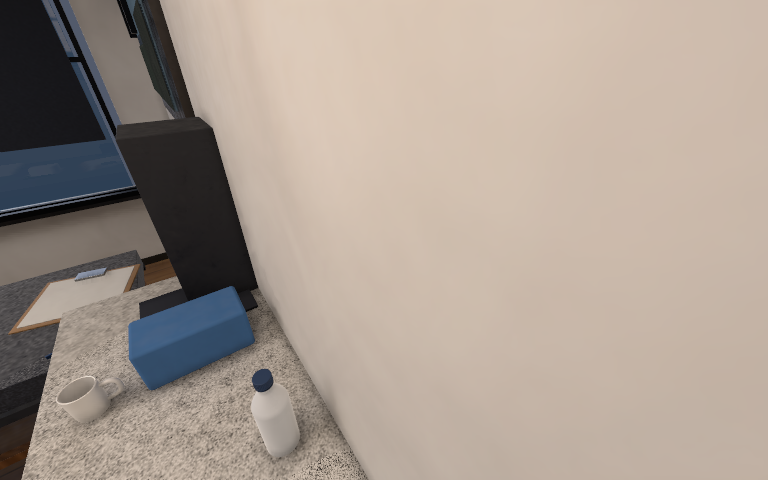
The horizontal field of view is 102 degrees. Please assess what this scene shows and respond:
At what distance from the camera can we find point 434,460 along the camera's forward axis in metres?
0.32

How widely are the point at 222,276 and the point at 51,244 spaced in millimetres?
2422

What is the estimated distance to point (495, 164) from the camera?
15.1cm

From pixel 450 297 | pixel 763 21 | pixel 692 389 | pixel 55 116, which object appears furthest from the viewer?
pixel 55 116

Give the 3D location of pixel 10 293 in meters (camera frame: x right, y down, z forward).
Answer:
(-1.790, 0.256, 1.489)

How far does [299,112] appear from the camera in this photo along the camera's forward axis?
32.5 cm

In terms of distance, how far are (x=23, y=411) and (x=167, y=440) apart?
935 millimetres

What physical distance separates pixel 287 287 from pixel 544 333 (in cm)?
59.5

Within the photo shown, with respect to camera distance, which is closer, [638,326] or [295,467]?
[638,326]

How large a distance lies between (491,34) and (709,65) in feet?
0.25

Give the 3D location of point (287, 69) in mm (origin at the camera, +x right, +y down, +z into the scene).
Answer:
(-98, -173, 316)

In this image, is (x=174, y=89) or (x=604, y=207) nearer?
(x=604, y=207)

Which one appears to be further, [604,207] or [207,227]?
[207,227]

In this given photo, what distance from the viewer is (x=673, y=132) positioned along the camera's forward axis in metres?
0.10

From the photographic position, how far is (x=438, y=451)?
0.31m

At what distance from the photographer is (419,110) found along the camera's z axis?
18.2 cm

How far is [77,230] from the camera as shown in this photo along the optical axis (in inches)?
95.39

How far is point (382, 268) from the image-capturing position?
0.926 ft

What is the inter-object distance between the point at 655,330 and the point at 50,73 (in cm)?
308.4

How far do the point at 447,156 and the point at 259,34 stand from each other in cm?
30.7

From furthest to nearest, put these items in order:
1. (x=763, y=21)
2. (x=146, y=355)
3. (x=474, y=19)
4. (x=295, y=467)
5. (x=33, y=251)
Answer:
1. (x=33, y=251)
2. (x=146, y=355)
3. (x=295, y=467)
4. (x=474, y=19)
5. (x=763, y=21)

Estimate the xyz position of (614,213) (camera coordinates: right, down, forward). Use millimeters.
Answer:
(86, -10, 116)

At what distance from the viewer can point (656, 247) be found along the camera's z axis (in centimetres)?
10.8
